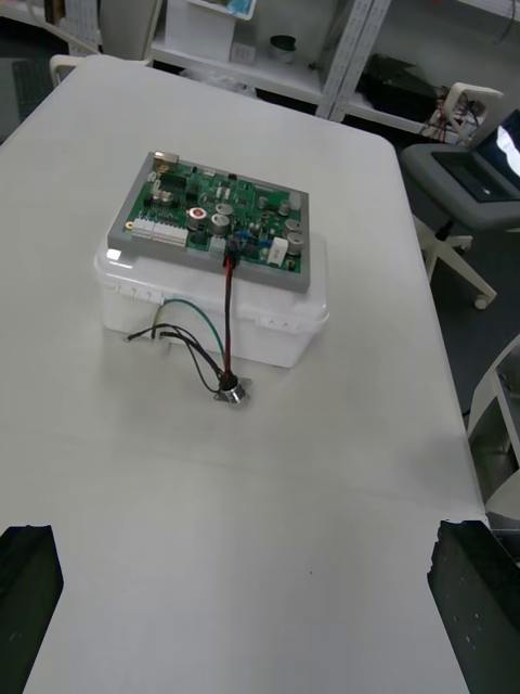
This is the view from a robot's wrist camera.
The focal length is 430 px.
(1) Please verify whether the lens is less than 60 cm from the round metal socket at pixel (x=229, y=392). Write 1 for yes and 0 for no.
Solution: 1
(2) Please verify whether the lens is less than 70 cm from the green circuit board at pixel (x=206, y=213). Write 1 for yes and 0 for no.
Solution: 1
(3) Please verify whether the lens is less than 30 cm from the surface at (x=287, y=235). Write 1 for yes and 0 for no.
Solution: 0
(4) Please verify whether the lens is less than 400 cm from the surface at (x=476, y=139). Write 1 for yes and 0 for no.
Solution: 1
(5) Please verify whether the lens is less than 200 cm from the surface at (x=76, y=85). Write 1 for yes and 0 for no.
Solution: 1
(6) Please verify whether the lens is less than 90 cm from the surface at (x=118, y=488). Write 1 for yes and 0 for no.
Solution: 1
